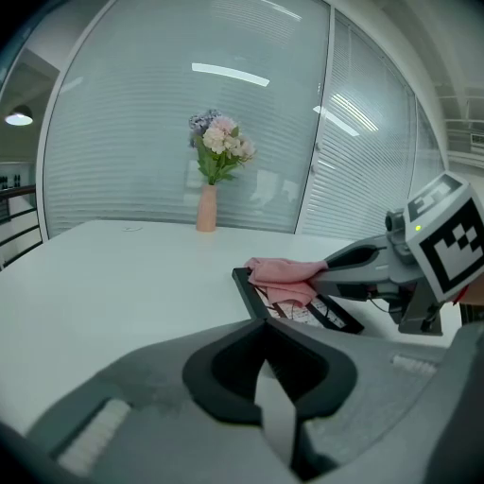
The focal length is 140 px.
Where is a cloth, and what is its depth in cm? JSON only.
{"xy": [283, 278], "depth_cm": 17.1}
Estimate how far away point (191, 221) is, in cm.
44.3
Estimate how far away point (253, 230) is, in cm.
49.1
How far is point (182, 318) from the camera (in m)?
0.125
